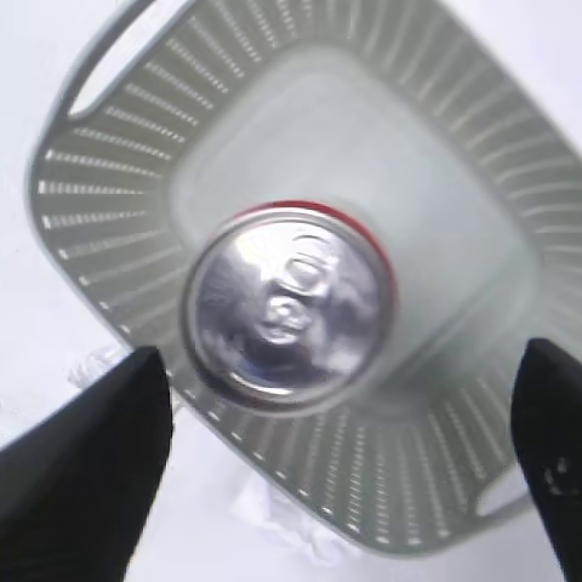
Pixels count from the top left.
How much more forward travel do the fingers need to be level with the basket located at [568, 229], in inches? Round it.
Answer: 5 in.
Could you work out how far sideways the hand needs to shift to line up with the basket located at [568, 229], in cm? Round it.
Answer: Right: 9 cm.
